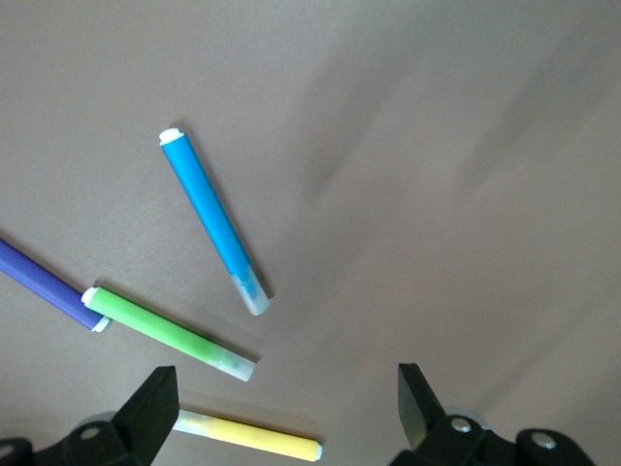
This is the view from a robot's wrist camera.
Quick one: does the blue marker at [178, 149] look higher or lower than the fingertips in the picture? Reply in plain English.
The blue marker at [178, 149] is higher in the picture.

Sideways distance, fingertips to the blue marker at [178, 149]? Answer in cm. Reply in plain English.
Centering the tool tip on the blue marker at [178, 149] calls for a sideways translation of 6.6 centimetres to the left.

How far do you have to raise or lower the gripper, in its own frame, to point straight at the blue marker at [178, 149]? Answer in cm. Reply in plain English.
The up/down offset of the blue marker at [178, 149] from the tool axis, in gripper coordinates, is 10.2 centimetres up.

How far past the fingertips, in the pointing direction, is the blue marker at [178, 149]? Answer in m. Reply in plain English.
Along the tool axis, the blue marker at [178, 149] sits beyond the tool tip by 0.065 metres.

